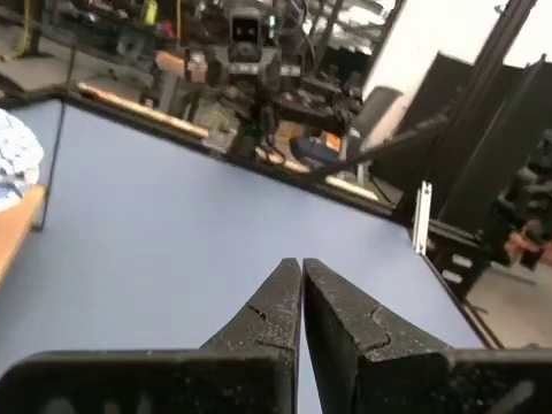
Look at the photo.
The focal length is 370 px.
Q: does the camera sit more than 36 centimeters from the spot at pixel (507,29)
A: yep
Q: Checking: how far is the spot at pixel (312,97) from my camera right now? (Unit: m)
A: 0.797 meters
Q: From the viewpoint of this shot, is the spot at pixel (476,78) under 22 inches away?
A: nope
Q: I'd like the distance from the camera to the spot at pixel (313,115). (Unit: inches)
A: 31.9 inches
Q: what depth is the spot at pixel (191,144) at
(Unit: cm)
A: 74.2 centimeters
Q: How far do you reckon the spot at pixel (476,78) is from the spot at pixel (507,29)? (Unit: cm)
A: 10.2 centimeters
